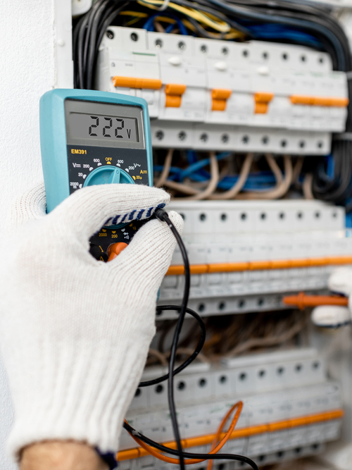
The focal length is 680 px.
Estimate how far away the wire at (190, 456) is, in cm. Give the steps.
Opposite edges: (122, 425), (242, 404)
Real size ≈ 7.7 cm
Size in pixels = √((242 − 122)² + (425 − 404)²) = 122 px
Depth = focal length × real size / size in pixels = 680 × 7.7 / 122 = 42.9 cm
